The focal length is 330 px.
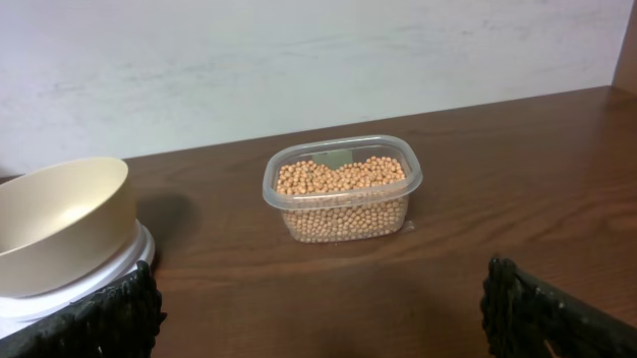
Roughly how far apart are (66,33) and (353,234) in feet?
1.78

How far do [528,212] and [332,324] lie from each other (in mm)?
240

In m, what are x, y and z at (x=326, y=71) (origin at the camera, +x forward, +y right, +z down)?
(0.565, 0.013, -0.184)

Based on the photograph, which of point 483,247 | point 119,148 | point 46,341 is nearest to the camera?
point 46,341

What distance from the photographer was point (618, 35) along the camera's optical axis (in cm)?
56.8

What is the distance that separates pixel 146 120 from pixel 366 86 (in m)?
0.40

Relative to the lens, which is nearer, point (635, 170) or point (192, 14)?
point (635, 170)

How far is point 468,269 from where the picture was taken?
296 millimetres

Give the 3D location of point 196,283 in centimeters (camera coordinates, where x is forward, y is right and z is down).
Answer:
(33.3, -12.3, 10.6)

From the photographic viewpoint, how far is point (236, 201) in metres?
0.45

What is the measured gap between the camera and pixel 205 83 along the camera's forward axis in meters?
0.56

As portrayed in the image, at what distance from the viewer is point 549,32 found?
558 millimetres

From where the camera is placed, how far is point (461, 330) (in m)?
0.25

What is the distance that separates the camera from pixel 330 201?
0.30 meters

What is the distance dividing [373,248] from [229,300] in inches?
5.88

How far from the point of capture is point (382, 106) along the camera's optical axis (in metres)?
0.60

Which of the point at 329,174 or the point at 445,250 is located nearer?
the point at 445,250

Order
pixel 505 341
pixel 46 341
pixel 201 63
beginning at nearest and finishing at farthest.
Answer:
pixel 46 341, pixel 505 341, pixel 201 63

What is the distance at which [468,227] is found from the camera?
34.2 cm

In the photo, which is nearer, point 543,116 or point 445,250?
point 445,250

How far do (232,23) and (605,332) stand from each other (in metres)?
0.56

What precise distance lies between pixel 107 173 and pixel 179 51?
26.1 cm

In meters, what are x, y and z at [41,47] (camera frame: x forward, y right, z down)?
(0.515, -0.439, -0.209)
